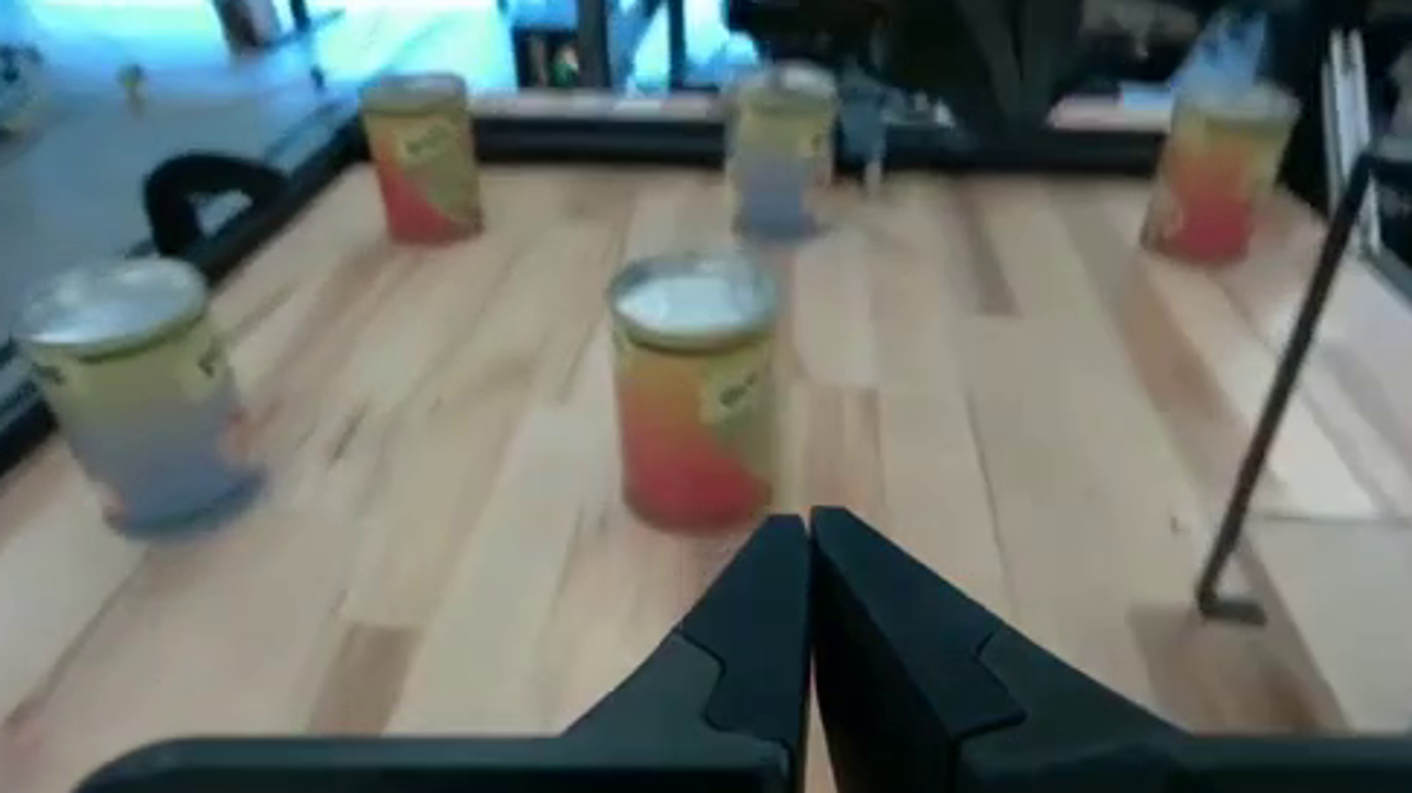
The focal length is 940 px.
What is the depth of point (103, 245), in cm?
244.5
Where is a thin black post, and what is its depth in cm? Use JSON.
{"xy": [1218, 608], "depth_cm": 35.5}
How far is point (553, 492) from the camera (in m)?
0.42
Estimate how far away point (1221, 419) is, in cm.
45.9
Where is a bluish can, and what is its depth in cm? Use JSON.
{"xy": [120, 344], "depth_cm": 34.4}
